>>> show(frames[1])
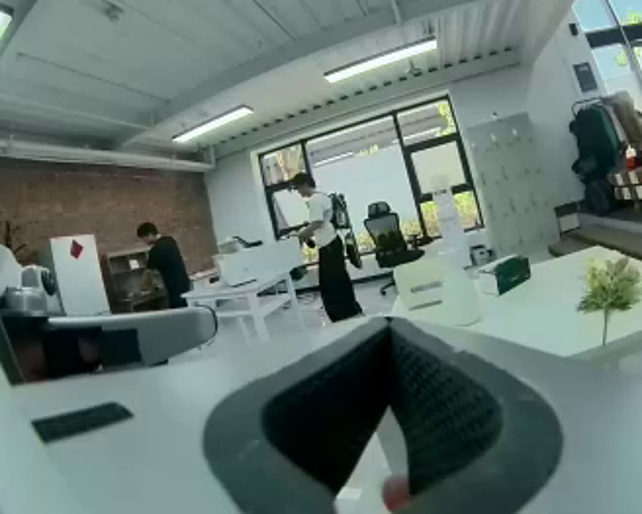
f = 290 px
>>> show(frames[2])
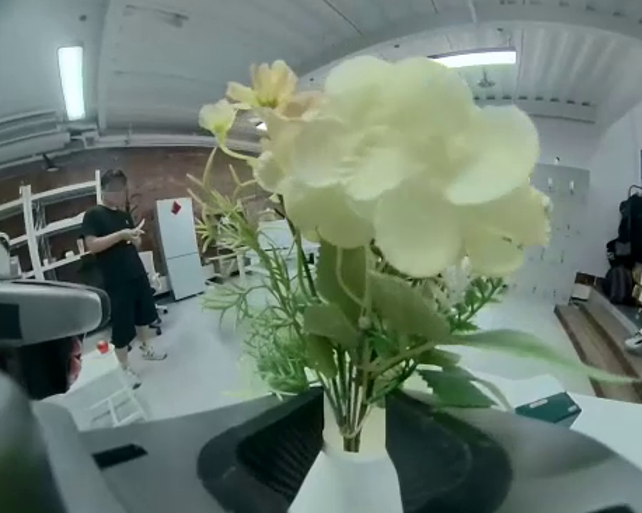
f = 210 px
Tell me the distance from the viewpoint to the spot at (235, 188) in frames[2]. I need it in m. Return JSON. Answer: {"value_m": 4.08}
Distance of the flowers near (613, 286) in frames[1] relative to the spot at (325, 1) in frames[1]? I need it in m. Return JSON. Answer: {"value_m": 2.63}
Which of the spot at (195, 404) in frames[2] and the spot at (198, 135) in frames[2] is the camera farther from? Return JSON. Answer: {"value": "spot at (198, 135) in frames[2]"}
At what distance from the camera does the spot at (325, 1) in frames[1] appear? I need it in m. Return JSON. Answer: {"value_m": 1.83}
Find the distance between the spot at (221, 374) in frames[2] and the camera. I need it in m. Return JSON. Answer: {"value_m": 1.48}
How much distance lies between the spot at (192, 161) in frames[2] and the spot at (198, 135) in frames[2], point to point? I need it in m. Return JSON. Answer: {"value_m": 0.56}
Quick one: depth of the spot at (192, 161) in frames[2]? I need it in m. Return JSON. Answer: {"value_m": 3.45}
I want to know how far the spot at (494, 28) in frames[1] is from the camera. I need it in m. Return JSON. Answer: {"value_m": 2.34}
